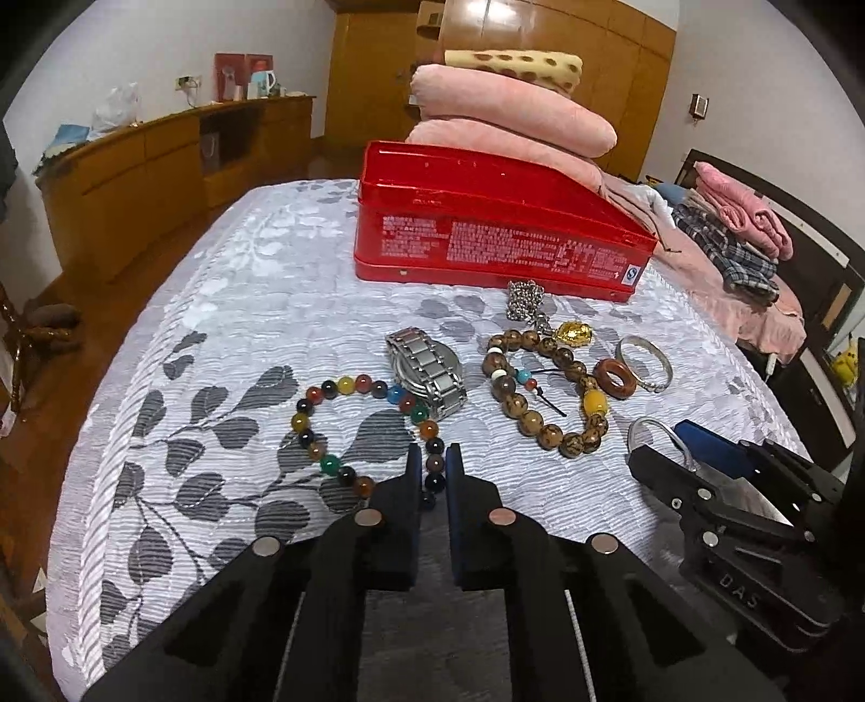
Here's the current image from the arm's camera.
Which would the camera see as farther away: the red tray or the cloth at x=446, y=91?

Farther: the cloth

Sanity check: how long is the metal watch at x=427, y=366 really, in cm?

Estimated 4.6 centimeters.

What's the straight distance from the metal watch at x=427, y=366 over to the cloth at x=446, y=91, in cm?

roughly 97.4 centimeters

